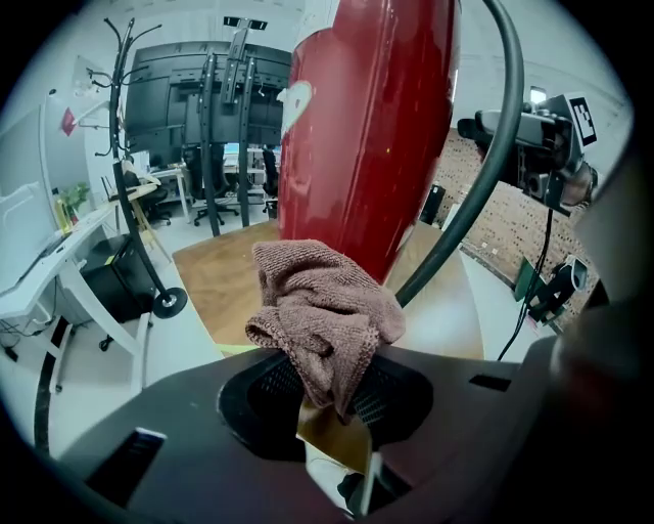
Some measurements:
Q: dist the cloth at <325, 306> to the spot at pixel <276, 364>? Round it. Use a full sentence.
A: A string stretched from the cloth at <325, 306> to the spot at pixel <276, 364> would measure 0.04 metres.
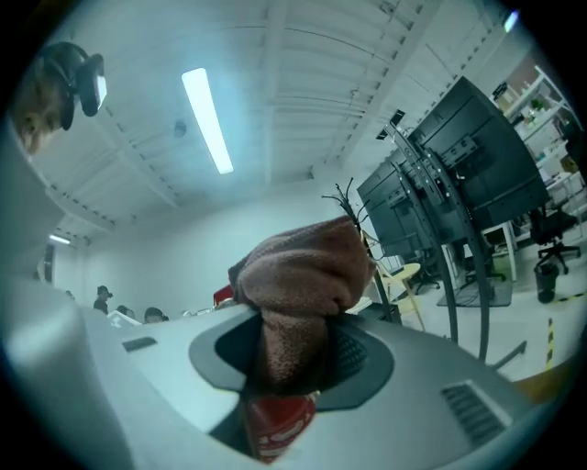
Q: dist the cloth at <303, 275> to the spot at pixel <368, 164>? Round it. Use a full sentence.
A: A string stretched from the cloth at <303, 275> to the spot at pixel <368, 164> would measure 3.83 metres.
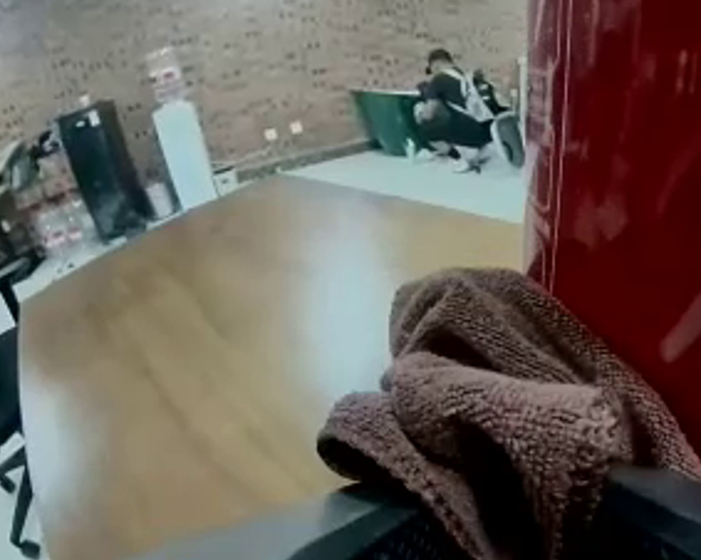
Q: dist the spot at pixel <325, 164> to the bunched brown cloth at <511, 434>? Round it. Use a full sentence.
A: A string stretched from the spot at pixel <325, 164> to the bunched brown cloth at <511, 434> would measure 3.75 metres.
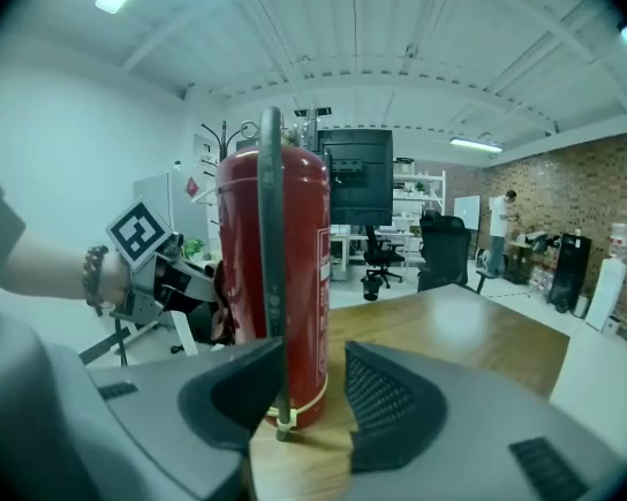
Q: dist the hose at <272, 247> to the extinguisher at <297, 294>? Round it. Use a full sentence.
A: A string stretched from the hose at <272, 247> to the extinguisher at <297, 294> would measure 0.08 metres.
